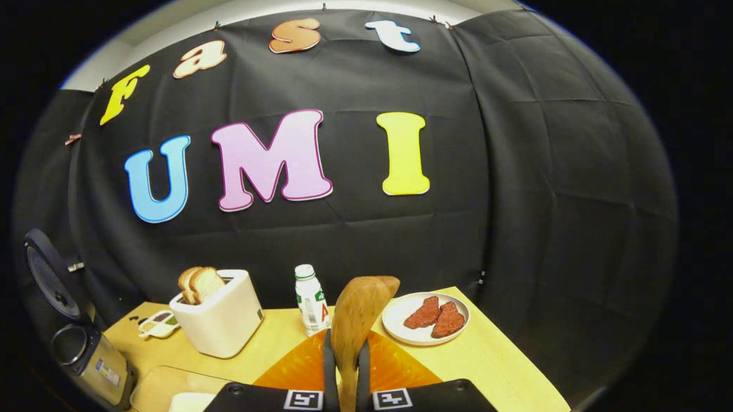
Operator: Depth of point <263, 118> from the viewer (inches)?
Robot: The camera is 24 inches from point <263, 118>.
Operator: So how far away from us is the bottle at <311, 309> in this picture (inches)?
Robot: 16 inches.
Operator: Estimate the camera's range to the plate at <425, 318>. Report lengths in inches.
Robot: Depth: 18 inches.
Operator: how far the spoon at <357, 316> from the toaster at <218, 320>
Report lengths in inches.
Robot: Estimated: 16 inches.
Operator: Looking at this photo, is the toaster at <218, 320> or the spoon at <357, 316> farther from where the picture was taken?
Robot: The toaster, I'd say.
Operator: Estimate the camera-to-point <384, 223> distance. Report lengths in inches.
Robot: The camera is 28 inches from point <384, 223>.
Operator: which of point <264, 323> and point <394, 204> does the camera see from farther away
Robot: It's point <394, 204>.
